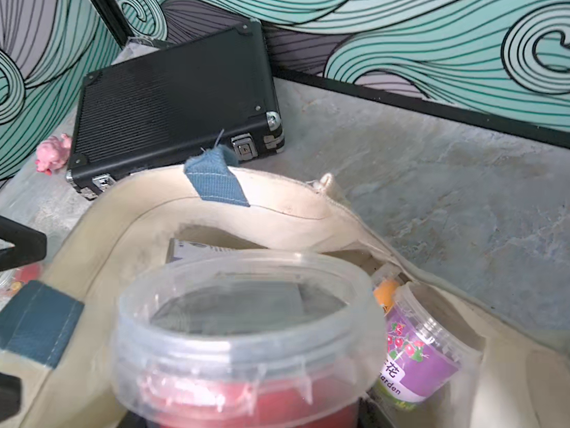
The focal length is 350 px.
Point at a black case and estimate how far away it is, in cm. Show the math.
Pixel: (191, 95)
Edges: (74, 132), (273, 83)
Apparent size = √((273 − 74)² + (132 − 83)²) = 205 px
Actual size ≈ 29.1 cm
Distance from the camera = focal length × actual size ÷ apparent size = 350 × 29.1 ÷ 205 = 49.7 cm
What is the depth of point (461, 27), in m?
0.39
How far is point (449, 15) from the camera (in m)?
0.39
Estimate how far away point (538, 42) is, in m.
0.36
